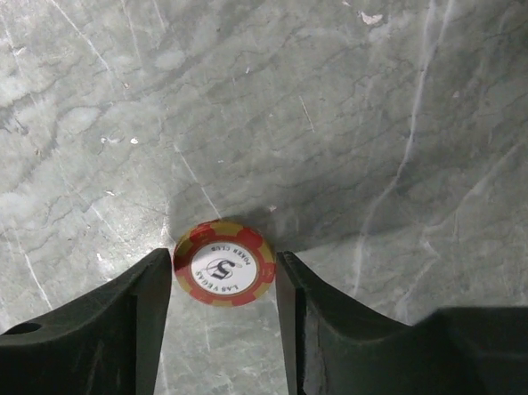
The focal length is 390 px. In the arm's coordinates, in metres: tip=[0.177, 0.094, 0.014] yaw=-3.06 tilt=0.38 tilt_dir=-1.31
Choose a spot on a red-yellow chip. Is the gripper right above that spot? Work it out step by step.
Red-yellow chip: at (224, 263)
Spot straight below the gripper: (224, 257)
Offset right in the image ≈ 0.000 m
Offset up in the image ≈ -0.003 m
Image right, in the arm's axes = (cos(yaw), sin(yaw)) = (cos(-3.06), sin(-3.06)) = (-0.997, -0.082)
Image up, in the arm's axes = (-sin(yaw), cos(yaw)) = (0.082, -0.997)
Move = offset right · image right + offset up · image up = 0.000 · (-0.997, -0.082) + (-0.003) · (0.082, -0.997) = (0.000, 0.003) m
Goal = tip + move = (0.177, 0.094) + (0.000, 0.003) = (0.177, 0.097) m
Distance to move = √(0.000² + 0.003²) = 0.003 m
Lined up (within 0.02 m)? 0.003 < 0.02, so yes
